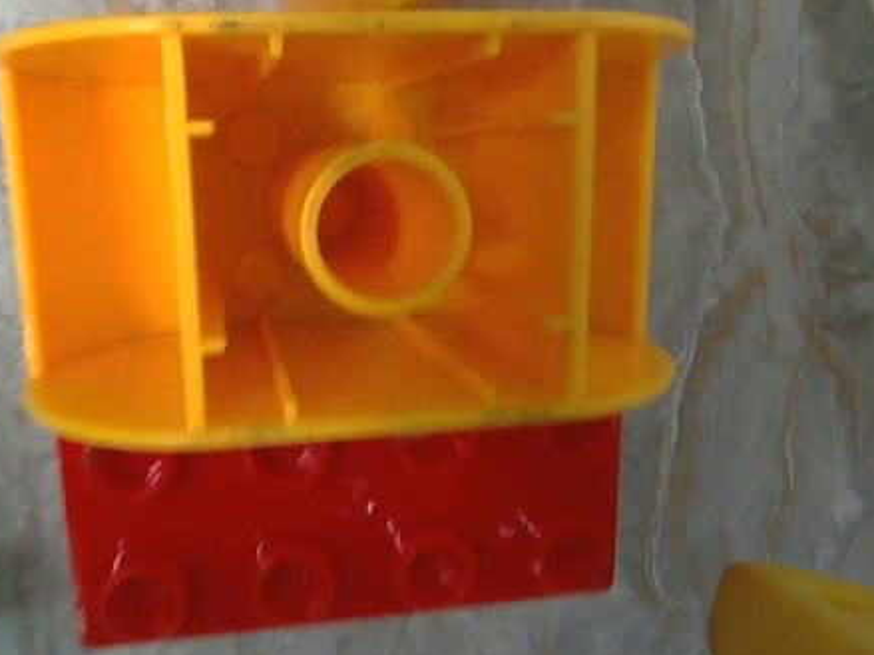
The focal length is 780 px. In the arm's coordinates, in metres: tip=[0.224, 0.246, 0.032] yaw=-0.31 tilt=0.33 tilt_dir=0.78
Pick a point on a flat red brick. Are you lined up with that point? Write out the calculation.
Flat red brick: at (341, 550)
Going straight down, the gripper lands at: (332, 609)
Gap right in the image ≈ 0.001 m
Gap up in the image ≈ 0.011 m
Image right, in the arm's axes = (cos(yaw), sin(yaw)) = (cos(-0.31), sin(-0.31)) = (0.952, -0.305)
Image up, in the arm's axes = (-sin(yaw), cos(yaw)) = (0.305, 0.952)
Move = gap right · image right + gap up · image up = 0.001 · (0.952, -0.305) + 0.011 · (0.305, 0.952) = (0.004, 0.010) m
Goal = tip + move = (0.224, 0.246) + (0.004, 0.010) = (0.228, 0.256) m
Length of the move = √(0.004² + 0.010²) = 0.011 m
Lined up (within 0.02 m)? 0.011 < 0.02, so yes
